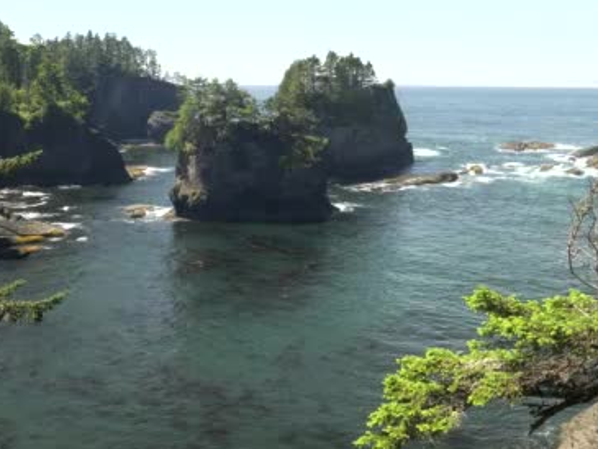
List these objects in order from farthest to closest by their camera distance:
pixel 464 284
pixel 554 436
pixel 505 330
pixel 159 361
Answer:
pixel 464 284 → pixel 159 361 → pixel 554 436 → pixel 505 330

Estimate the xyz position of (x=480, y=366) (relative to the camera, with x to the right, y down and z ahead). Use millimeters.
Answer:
(4035, 3181, 15338)

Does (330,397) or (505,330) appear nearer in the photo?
(505,330)

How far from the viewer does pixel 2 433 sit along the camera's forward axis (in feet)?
99.5

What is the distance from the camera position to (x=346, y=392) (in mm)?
36179

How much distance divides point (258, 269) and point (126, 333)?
18591mm

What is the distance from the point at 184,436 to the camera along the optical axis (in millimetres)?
31256

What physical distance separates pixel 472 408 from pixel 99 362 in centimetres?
2128

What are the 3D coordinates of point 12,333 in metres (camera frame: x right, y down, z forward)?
(-19.35, 7.37, 42.98)

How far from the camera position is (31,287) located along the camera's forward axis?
5135cm

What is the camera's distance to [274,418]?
33385mm

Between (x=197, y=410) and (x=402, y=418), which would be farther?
(x=197, y=410)

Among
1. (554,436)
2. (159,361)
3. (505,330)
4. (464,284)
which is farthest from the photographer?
(464,284)

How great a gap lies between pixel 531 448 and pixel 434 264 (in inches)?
1214

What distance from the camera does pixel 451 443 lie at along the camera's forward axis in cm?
3152

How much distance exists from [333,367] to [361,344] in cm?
404

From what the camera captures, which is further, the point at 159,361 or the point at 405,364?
the point at 159,361

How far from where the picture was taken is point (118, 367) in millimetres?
38407

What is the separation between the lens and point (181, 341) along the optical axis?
4300 cm

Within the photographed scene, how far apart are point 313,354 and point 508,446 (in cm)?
1323

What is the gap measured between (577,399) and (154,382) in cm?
2650

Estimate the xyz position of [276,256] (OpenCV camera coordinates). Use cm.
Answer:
(-229, 314, 6509)

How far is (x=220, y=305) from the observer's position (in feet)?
165
